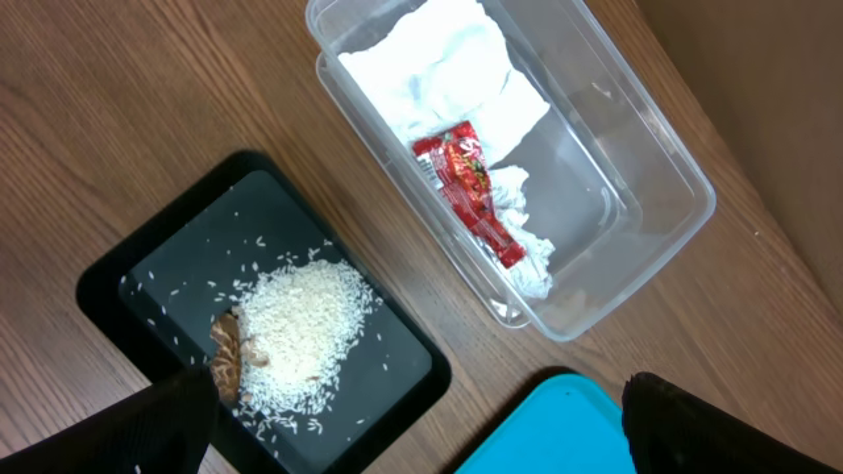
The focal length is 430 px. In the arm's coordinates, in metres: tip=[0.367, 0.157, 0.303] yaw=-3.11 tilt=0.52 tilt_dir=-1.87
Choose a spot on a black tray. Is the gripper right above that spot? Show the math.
Black tray: pixel (194, 248)
Where the gripper would land: (362, 287)
Gap right in the image ≈ -0.148 m
Gap up in the image ≈ 0.036 m
Image right, in the arm's axes = (cos(yaw), sin(yaw)) = (cos(-3.11), sin(-3.11)) = (-1.000, -0.032)
Image up, in the arm's axes = (-sin(yaw), cos(yaw)) = (0.032, -1.000)
Move = gap right · image right + gap up · image up = -0.148 · (-1.000, -0.032) + 0.036 · (0.032, -1.000) = (0.149, -0.031) m
Goal = tip + move = (0.367, 0.157) + (0.149, -0.031) = (0.516, 0.126) m
Length of the move = √(0.149² + (-0.031)²) = 0.152 m
Lined up (within 0.02 m)? 0.152 ≥ 0.02, so no
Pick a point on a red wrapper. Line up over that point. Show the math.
Red wrapper: pixel (449, 153)
Where the gripper would land: (362, 287)
Gap right in the image ≈ 0.073 m
Gap up in the image ≈ 0.121 m
Image right, in the arm's axes = (cos(yaw), sin(yaw)) = (cos(-3.11), sin(-3.11)) = (-1.000, -0.032)
Image up, in the arm's axes = (-sin(yaw), cos(yaw)) = (0.032, -1.000)
Move = gap right · image right + gap up · image up = 0.073 · (-1.000, -0.032) + 0.121 · (0.032, -1.000) = (-0.069, -0.123) m
Goal = tip + move = (0.367, 0.157) + (-0.069, -0.123) = (0.298, 0.034) m
Length of the move = √((-0.069)² + (-0.123)²) = 0.141 m
Lined up already (within 0.02 m)? 0.141 ≥ 0.02, so no
